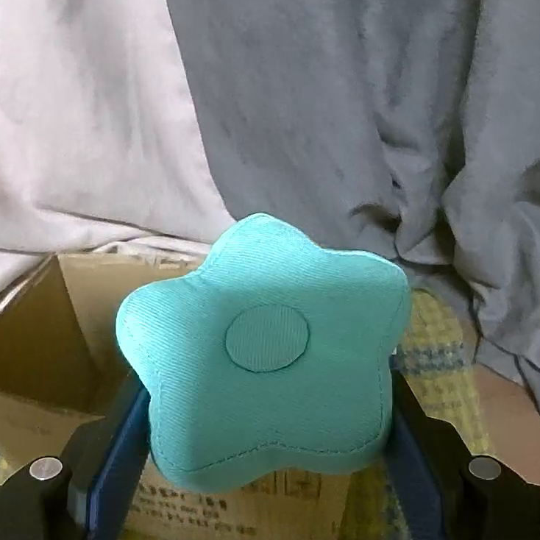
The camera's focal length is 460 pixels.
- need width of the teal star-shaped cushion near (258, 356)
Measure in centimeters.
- 7 cm
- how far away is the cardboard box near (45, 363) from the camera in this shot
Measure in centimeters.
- 32 cm
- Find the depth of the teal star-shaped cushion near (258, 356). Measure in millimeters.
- 102 mm
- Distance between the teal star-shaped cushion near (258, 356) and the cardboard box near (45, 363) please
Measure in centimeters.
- 28 cm
